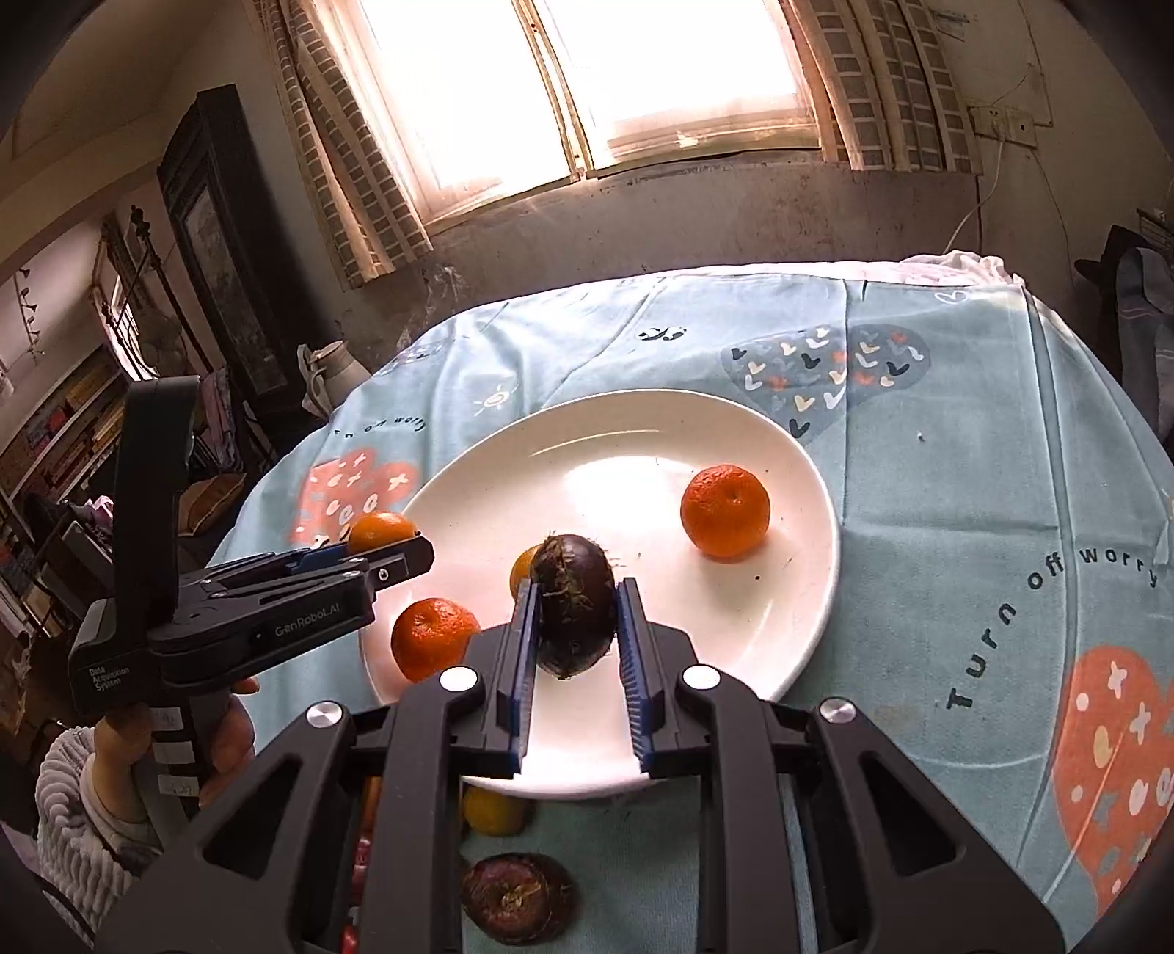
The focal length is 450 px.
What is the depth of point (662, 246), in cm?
94.4
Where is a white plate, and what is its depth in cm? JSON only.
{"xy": [601, 468], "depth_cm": 29.6}
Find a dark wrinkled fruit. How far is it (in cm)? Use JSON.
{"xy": [569, 568], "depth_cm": 12.0}
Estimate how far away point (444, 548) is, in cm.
28.4
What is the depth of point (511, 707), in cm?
7.3
